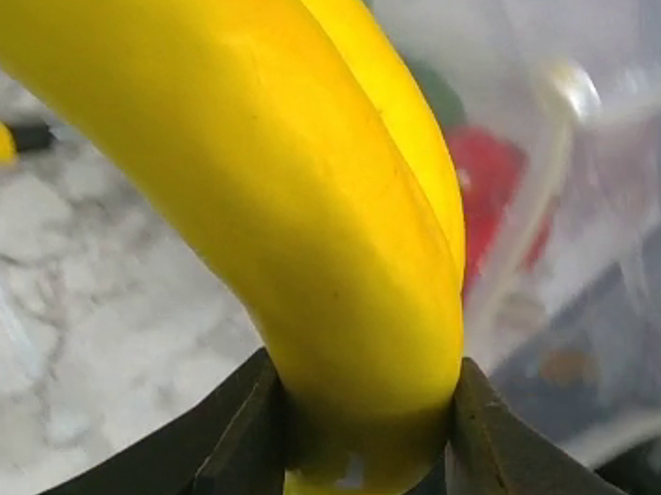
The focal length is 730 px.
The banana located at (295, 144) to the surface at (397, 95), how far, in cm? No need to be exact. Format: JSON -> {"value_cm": 3}
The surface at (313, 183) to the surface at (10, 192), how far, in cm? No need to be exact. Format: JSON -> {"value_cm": 28}
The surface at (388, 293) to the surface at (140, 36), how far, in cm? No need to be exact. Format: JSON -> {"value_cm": 5}
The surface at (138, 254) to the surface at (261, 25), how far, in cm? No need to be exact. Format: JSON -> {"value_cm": 30}
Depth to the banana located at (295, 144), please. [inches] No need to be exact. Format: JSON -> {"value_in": 4}
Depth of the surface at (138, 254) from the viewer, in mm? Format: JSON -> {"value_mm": 376}
